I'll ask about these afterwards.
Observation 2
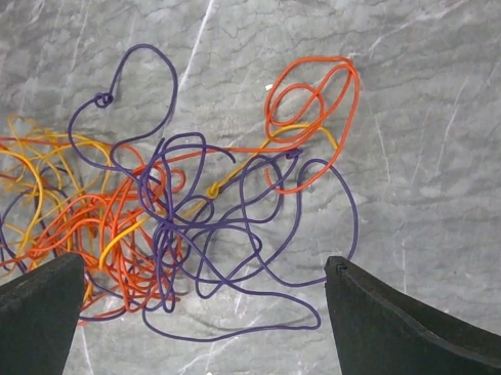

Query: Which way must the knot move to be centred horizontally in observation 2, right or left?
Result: Right.
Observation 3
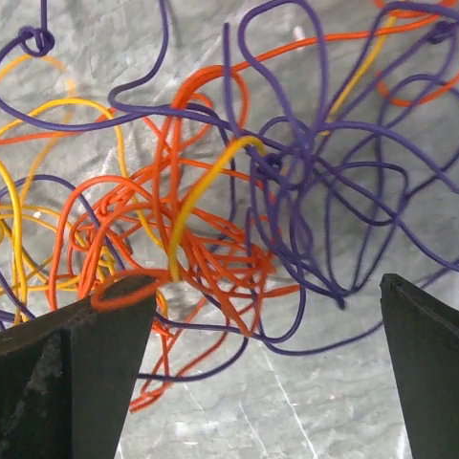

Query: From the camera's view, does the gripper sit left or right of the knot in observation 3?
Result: Right.
